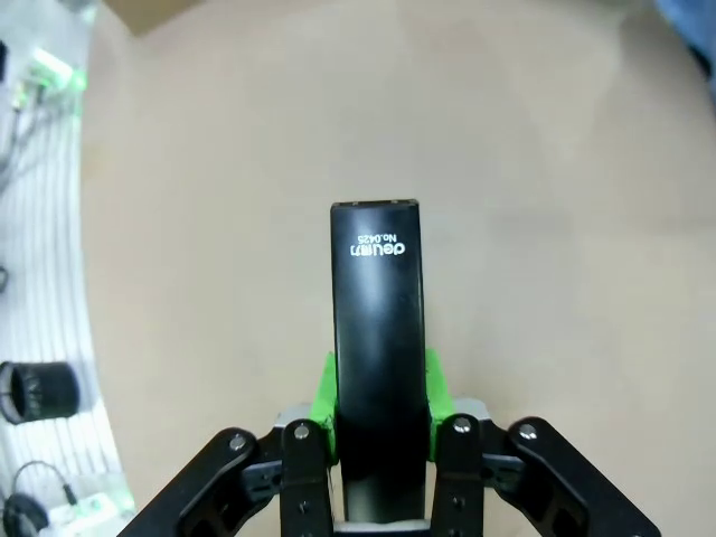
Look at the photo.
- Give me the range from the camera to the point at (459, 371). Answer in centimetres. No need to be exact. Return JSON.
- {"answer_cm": 25}
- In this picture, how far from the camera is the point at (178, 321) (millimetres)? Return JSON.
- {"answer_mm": 281}
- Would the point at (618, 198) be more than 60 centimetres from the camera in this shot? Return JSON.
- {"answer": false}
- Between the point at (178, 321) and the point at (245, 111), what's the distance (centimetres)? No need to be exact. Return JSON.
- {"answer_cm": 17}
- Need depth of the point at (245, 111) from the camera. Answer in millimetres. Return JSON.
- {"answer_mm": 299}
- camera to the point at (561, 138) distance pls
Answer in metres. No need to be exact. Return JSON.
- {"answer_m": 0.26}
